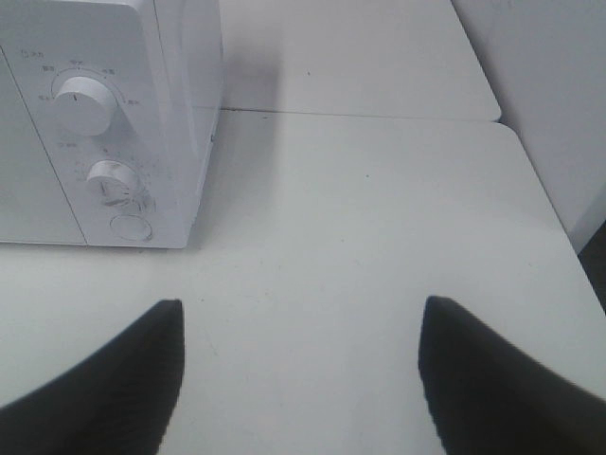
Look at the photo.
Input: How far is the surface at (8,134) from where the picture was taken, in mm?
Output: Estimated at 354 millimetres.
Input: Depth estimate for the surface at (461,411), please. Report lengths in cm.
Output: I'd say 9.7 centimetres.
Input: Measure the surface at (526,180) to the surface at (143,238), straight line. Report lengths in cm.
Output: Estimated: 44.2 centimetres.
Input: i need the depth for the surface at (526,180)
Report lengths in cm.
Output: Depth: 57.3 centimetres.
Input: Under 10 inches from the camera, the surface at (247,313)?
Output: No
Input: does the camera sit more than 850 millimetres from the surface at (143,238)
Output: No
